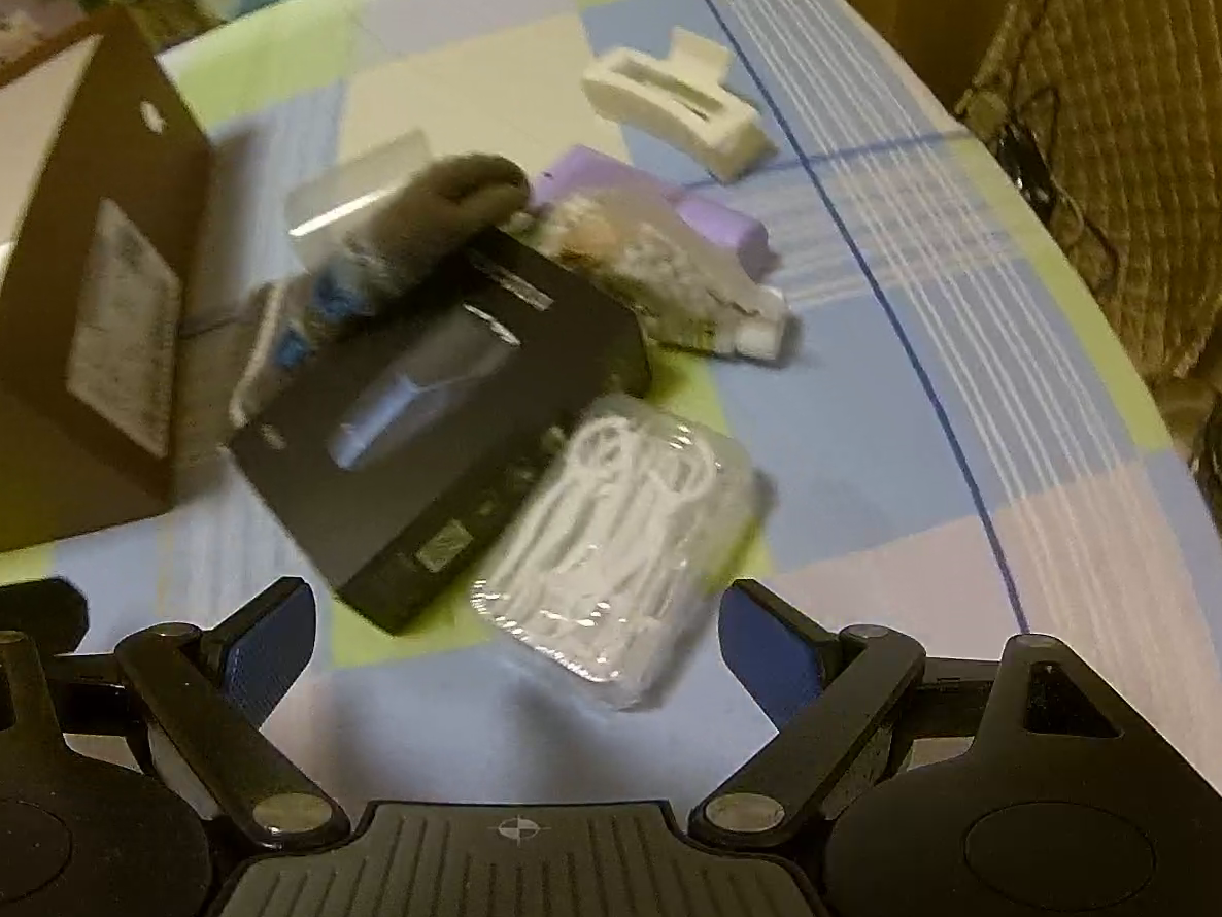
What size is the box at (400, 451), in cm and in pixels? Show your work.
Real size: about 12.4 cm
Edges: (303, 548), (578, 277)
Size in pixels = sqrt((578 - 303)^2 + (548 - 277)^2) = 386 px
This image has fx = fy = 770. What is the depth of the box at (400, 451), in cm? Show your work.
Distance from the camera = focal length * real size / size in pixels = 770 * 12.4 / 386 = 24.7 cm
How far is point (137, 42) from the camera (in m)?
0.347
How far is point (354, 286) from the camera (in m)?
0.249
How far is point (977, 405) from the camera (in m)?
0.240
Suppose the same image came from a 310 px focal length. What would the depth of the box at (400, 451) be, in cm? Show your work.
Distance from the camera = focal length * real size / size in pixels = 310 * 12.4 / 386 = 10.0 cm
